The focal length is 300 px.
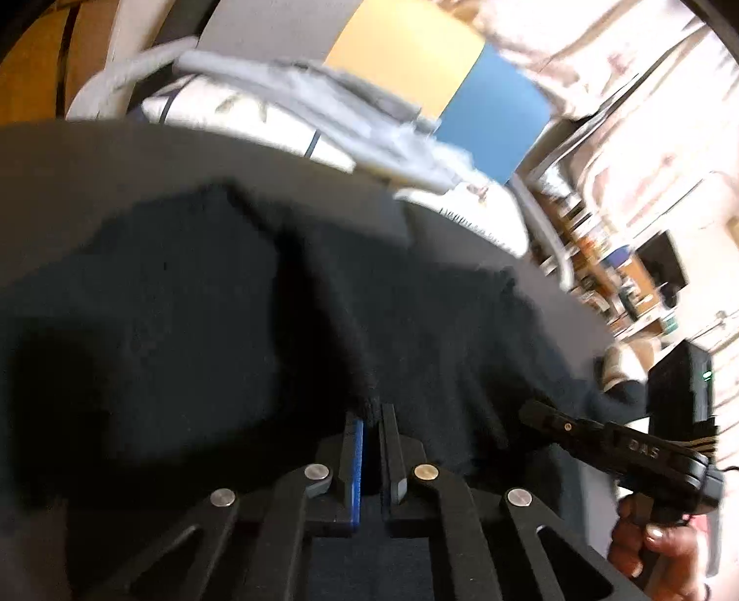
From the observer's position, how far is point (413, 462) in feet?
0.265

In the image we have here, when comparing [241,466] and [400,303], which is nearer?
[241,466]

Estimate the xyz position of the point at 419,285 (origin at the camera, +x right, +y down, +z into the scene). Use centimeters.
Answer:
(4.1, -1.3, 24.7)

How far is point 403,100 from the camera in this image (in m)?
0.652

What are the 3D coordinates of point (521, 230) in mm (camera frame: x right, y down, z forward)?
(478, -232, 851)

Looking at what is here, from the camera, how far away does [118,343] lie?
0.107 m

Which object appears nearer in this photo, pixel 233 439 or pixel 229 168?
pixel 233 439

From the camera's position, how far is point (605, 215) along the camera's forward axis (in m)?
1.225

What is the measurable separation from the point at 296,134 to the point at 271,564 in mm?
635

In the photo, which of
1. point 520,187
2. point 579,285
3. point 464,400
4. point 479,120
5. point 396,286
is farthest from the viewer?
point 579,285

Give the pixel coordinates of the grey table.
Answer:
[98,159]

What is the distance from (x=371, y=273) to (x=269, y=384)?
0.117 m

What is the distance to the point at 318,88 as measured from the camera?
563mm

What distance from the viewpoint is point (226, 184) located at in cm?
18.9

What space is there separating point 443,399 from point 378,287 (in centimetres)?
9.1

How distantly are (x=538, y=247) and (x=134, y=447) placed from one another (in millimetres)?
1047

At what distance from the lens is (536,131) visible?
2.821 ft

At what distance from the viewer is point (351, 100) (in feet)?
2.023
